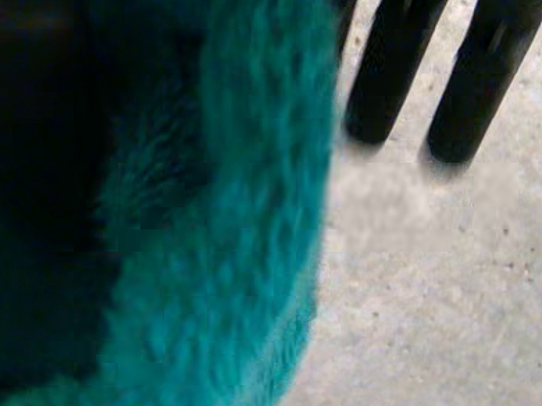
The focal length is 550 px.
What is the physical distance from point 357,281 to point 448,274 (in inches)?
3.86

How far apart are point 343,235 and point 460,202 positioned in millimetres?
123

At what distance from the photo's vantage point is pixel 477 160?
541 millimetres

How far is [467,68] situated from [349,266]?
1.344 ft

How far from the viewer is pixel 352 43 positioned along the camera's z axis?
1.603ft

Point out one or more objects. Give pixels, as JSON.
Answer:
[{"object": "green cloth", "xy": [211, 314]}]

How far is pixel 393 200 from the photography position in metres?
0.534

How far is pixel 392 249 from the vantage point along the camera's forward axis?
21.57 inches

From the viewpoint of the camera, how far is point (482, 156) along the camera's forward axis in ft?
1.777

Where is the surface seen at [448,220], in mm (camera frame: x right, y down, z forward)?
(176, 18, 552)

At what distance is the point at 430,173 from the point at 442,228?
0.060m

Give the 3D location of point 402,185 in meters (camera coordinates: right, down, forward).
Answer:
(0.125, -0.016, 0.532)

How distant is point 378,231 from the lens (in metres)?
0.540

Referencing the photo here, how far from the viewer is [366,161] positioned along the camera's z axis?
51.7 centimetres

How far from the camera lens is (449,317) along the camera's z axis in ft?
1.916
